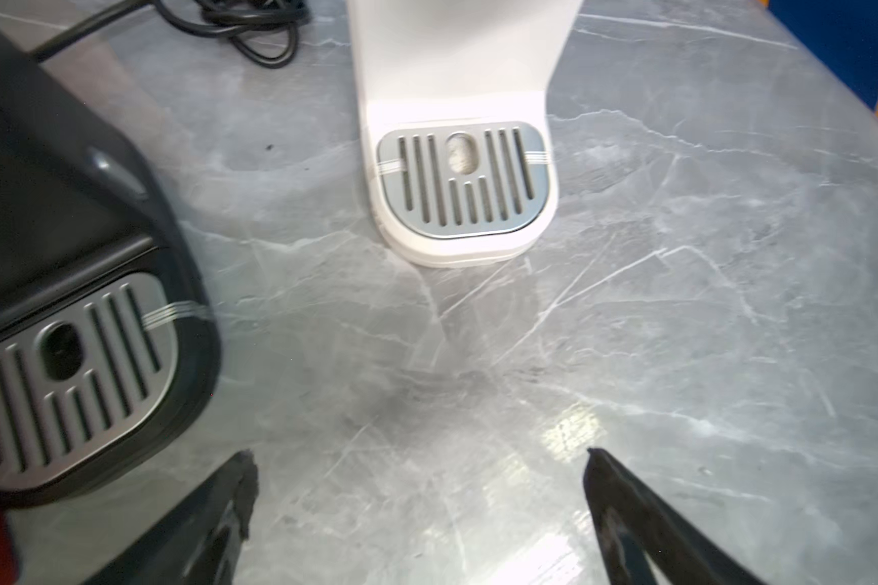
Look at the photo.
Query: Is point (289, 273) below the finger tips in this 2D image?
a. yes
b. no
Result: b
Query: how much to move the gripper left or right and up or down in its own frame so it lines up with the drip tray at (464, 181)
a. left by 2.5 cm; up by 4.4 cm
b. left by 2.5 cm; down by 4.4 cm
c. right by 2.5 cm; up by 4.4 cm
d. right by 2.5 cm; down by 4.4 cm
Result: c
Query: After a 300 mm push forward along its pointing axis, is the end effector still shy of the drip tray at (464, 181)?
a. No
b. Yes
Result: a
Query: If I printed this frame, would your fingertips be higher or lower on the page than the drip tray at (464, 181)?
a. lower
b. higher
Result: a
